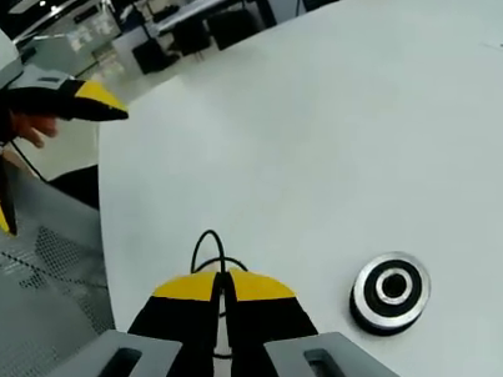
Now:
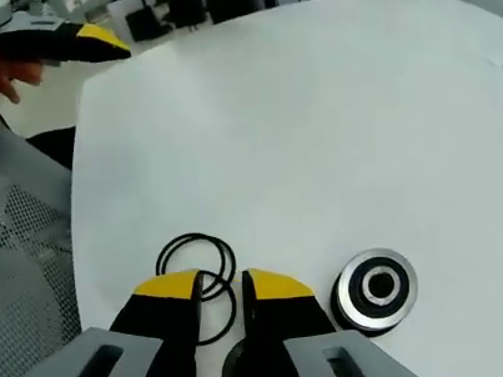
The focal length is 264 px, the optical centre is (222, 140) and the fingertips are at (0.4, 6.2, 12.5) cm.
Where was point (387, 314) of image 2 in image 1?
[400, 313]
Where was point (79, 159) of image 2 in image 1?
[104, 196]
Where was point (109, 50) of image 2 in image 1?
[106, 110]
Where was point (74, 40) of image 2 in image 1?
[74, 100]
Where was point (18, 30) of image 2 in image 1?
[26, 87]
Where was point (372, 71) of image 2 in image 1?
[371, 78]
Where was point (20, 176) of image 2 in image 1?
[47, 218]
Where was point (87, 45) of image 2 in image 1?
[86, 105]
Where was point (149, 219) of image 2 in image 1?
[173, 245]
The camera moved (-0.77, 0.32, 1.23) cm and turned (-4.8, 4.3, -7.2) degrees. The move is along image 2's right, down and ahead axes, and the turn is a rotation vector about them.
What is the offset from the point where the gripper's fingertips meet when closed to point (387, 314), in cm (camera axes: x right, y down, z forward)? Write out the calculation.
Match in image 1: (400, 313)
Lens distortion: too large to triangulate
Depth ≈ 8.1 cm
Right of the camera ≈ 7.4 cm
Down from the camera ≈ 7.8 cm
From the fingertips = (right, down, depth) - fingertips = (7.4, 7.8, 8.1) - (0.4, 6.2, 12.5) = (7.0, 1.6, -4.4) cm
Between the fingers? no
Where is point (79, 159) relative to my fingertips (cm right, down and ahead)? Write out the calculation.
Match in image 1: (104, 196)
Lens distortion: too large to triangulate
Depth ≈ 25.5 cm
Right of the camera ≈ -15.5 cm
Down from the camera ≈ 2.1 cm
From the fingertips = (right, down, depth) - fingertips = (-15.5, 2.1, 25.5) - (0.4, 6.2, 12.5) = (-15.9, -4.1, 13.0) cm
Between the fingers? no
